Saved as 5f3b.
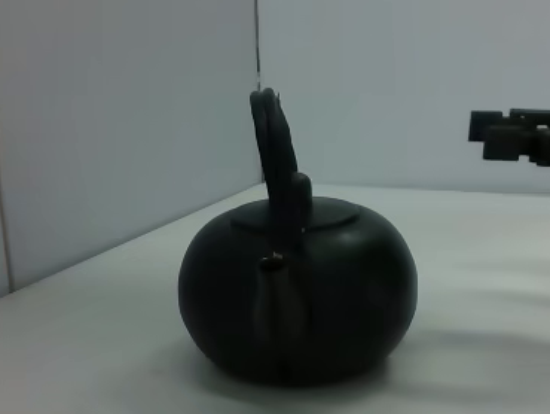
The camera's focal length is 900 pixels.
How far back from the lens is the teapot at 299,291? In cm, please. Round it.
45 cm

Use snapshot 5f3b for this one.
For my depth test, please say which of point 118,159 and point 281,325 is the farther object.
point 118,159

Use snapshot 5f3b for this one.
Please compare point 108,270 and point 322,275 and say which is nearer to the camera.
point 322,275

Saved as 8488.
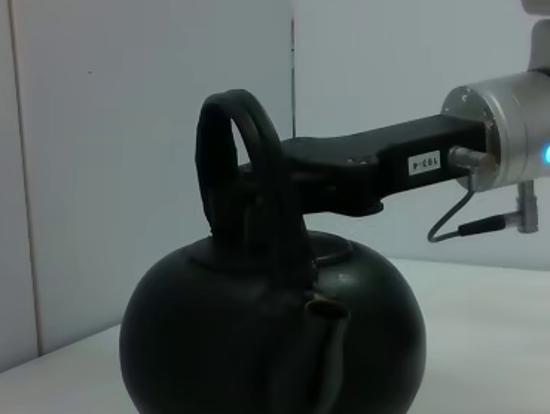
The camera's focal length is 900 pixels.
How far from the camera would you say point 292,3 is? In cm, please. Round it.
99 cm

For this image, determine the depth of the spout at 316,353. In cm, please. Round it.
32 cm

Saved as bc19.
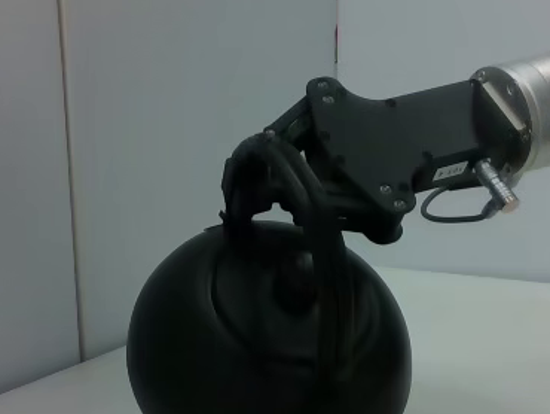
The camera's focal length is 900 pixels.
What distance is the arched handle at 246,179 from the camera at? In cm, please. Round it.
38 cm

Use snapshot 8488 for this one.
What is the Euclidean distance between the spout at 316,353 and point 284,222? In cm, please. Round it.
5 cm

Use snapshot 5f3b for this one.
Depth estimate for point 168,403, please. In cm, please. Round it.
48 cm

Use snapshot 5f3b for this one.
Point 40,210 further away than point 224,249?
yes

